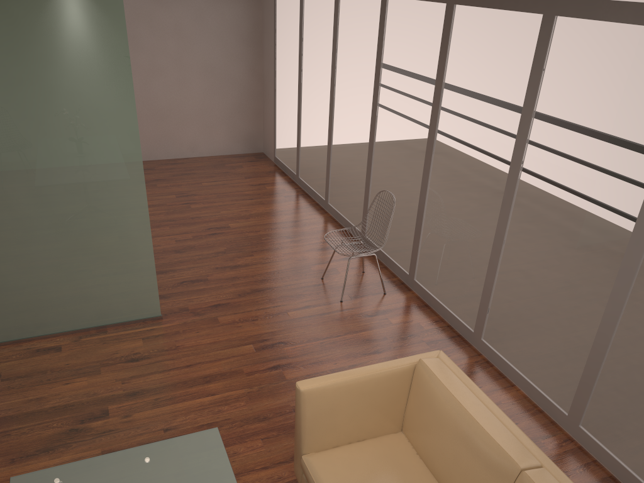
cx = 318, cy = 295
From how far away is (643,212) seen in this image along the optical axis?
288cm

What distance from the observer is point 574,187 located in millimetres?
3279

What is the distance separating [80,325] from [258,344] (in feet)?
4.64

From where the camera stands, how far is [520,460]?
2310 mm

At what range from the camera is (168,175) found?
7807mm

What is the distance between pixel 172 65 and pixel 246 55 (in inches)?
43.0

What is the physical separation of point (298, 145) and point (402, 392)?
515 centimetres

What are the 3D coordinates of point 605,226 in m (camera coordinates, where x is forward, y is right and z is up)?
(3.12, 1.62, 0.39)

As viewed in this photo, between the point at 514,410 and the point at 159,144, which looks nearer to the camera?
the point at 514,410

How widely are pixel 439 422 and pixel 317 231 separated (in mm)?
3931

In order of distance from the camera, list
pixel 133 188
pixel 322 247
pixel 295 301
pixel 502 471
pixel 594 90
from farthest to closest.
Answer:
1. pixel 322 247
2. pixel 295 301
3. pixel 133 188
4. pixel 594 90
5. pixel 502 471

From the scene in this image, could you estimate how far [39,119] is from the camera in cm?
360

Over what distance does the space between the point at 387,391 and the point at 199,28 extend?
674 cm

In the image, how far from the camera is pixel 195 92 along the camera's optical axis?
8144mm

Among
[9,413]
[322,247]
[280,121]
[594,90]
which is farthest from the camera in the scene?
[280,121]

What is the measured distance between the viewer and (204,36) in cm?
782

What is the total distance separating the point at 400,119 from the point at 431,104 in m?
0.49

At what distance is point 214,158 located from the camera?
8591 mm

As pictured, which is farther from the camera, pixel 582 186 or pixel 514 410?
pixel 514 410

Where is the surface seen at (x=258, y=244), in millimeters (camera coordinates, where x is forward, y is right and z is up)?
(5954, -634, 541)

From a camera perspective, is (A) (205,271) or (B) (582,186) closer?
(B) (582,186)

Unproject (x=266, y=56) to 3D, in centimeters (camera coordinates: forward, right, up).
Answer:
(805, -74, 346)

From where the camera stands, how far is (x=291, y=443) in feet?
11.4
